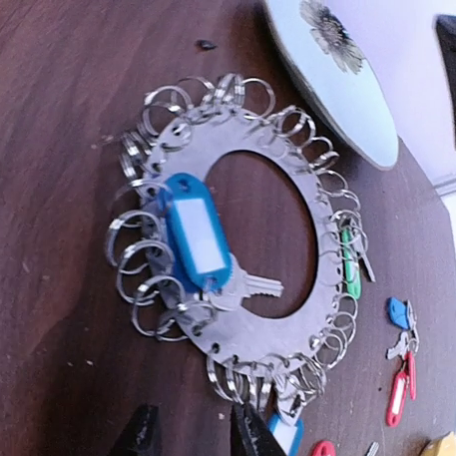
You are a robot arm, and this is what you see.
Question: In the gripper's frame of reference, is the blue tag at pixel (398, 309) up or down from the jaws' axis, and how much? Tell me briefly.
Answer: It's 7.0 cm down in the gripper's frame.

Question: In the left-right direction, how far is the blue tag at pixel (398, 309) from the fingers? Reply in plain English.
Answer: 17.7 cm right to line up with the blue tag at pixel (398, 309).

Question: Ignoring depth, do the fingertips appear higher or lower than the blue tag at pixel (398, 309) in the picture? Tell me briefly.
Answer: In the picture, the fingertips appear lower than the blue tag at pixel (398, 309).

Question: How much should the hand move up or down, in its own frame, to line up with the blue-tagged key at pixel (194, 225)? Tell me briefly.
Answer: It's 3.9 cm up in the gripper's frame.

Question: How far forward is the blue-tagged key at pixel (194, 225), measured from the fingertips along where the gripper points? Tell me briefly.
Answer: Roughly 5.8 cm.

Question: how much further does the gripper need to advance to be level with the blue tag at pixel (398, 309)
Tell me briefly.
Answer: I'd say 14.1 cm.

